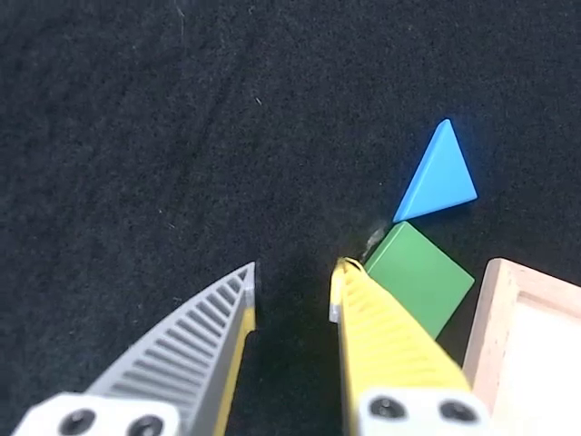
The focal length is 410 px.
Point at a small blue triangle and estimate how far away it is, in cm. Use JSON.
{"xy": [440, 185], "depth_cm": 15.5}
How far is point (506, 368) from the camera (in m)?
0.153
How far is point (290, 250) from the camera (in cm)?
15.1
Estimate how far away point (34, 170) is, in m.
0.145
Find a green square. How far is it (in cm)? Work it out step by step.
Pixel: (408, 265)
Edges: (379, 244), (454, 309)
Span in pixels = sqrt((454 - 379)**2 + (309 - 244)**2) = 99 px
Real span ~ 3.5 cm
Depth = focal length * real span / span in pixels = 410 * 3.5 / 99 = 14.5 cm
